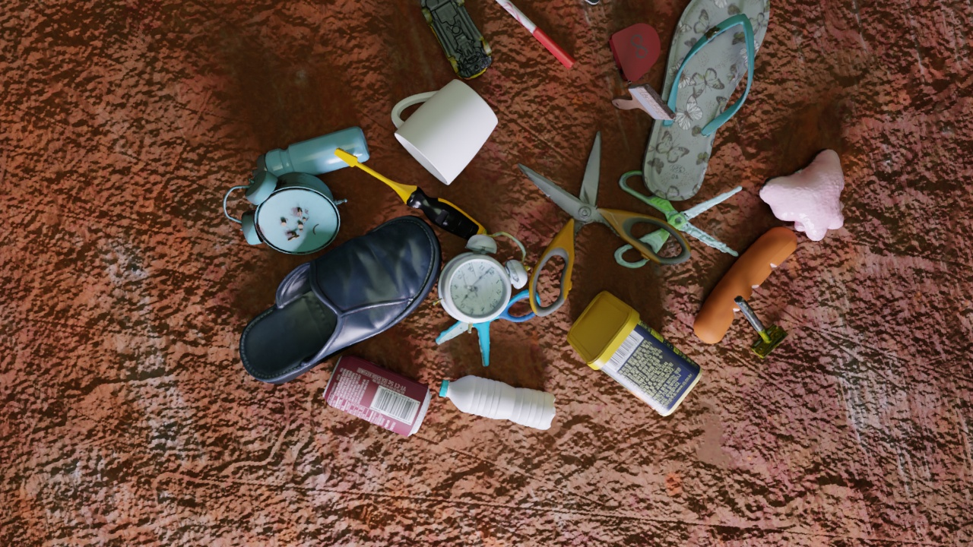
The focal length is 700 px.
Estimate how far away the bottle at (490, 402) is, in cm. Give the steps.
Opposite edges: (440, 387), (555, 413)
True span parallel to the image plane ≈ 13.9 cm
Span in pixels = √((555 - 440)² + (413 - 387)²) = 118 px
Distance = focal length · true span / span in pixels = 700 · 13.9 / 118 = 82.5 cm
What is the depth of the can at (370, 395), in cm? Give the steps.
Opposite edges: (331, 375), (426, 414)
True span parallel to the image plane ≈ 11.9 cm
Span in pixels = √((426 - 331)² + (414 - 375)²) = 103 px
Distance = focal length · true span / span in pixels = 700 · 11.9 / 103 = 80.9 cm
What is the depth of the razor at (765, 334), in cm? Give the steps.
Opposite edges: (734, 299), (784, 338)
True span parallel to the image plane ≈ 7.5 cm
Span in pixels = √((784 - 734)² + (338 - 299)²) = 63 px
Distance = focal length · true span / span in pixels = 700 · 7.5 / 63 = 83.3 cm
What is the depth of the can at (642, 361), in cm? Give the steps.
Opposite edges: (580, 314), (685, 396)
True span parallel to the image plane ≈ 14.9 cm
Span in pixels = √((685 - 580)² + (396 - 314)²) = 133 px
Distance = focal length · true span / span in pixels = 700 · 14.9 / 133 = 78.4 cm
